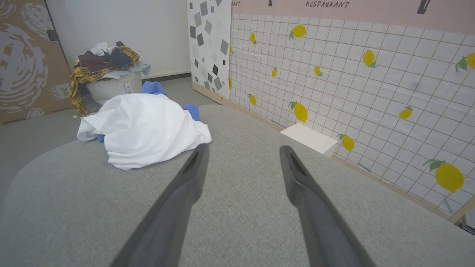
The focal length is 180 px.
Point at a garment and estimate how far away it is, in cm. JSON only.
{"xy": [148, 126], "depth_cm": 32.7}
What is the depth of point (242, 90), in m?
1.211
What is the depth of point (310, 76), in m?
0.844
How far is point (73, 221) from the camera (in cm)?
23.7
